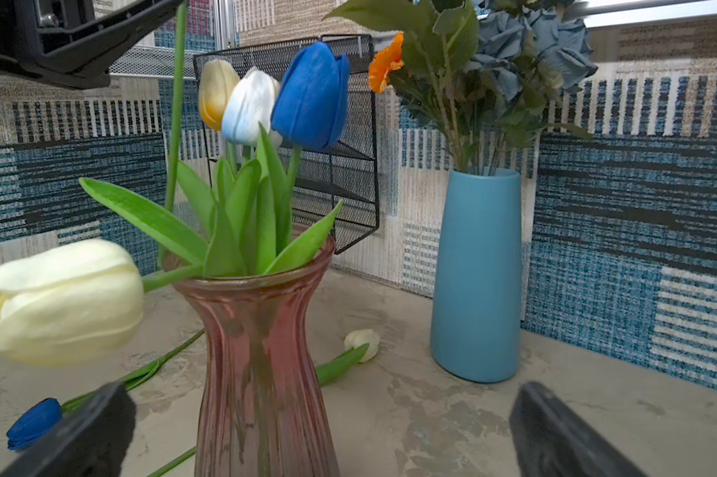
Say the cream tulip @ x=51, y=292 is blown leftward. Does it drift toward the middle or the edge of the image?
the edge
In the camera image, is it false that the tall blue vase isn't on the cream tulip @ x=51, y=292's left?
no
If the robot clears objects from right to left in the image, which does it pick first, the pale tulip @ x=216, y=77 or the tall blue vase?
the tall blue vase
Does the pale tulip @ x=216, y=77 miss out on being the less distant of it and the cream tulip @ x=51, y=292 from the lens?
yes
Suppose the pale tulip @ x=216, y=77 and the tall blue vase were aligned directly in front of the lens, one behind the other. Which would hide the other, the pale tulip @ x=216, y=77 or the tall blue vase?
the pale tulip
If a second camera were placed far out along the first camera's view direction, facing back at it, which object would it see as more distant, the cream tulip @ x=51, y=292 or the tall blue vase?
the cream tulip
